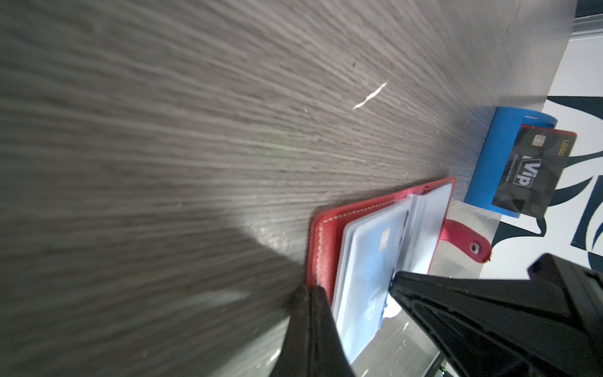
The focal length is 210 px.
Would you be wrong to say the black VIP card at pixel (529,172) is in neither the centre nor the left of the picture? No.
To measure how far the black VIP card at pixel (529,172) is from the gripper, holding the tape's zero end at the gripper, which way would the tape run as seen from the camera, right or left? Right.
